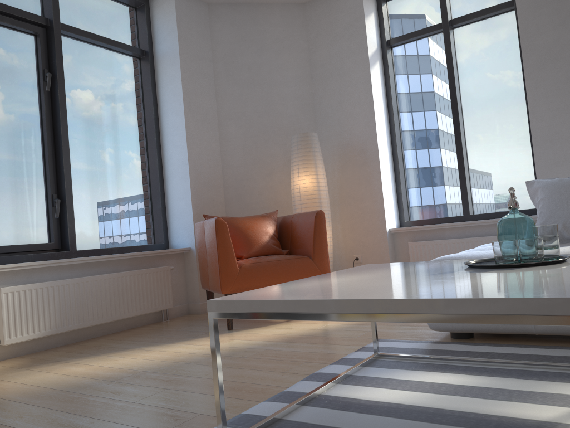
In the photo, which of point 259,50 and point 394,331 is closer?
point 394,331

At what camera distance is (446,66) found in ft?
15.6

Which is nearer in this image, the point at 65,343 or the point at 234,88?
the point at 65,343

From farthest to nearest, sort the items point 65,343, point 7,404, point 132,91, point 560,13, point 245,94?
point 245,94 > point 132,91 > point 560,13 > point 65,343 > point 7,404

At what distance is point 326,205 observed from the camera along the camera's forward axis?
14.7ft

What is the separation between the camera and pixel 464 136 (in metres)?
4.66

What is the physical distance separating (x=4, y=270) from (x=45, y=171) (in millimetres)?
988

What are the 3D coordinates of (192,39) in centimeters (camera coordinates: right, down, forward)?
(-88, -166, 469)

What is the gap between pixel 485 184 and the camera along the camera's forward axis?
4.56 metres

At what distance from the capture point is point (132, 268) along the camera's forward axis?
13.2 ft

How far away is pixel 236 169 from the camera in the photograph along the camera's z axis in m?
4.87

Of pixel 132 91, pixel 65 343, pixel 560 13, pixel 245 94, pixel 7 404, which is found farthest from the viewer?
pixel 245 94

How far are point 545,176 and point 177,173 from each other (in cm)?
311

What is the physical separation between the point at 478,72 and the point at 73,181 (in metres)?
3.72

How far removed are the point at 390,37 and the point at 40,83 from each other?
3328 millimetres

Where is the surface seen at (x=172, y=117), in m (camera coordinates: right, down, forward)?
(-1.04, -0.89, 4.58)

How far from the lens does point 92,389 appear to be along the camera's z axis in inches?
88.3

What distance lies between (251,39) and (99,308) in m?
2.98

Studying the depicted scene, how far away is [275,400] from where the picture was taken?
1.82 metres

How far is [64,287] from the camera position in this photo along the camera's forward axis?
341cm

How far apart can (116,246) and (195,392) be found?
2536 millimetres

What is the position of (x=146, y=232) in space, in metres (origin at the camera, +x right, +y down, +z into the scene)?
(-1.28, 0.17, 4.58)

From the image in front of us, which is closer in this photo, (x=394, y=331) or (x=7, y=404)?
(x=7, y=404)
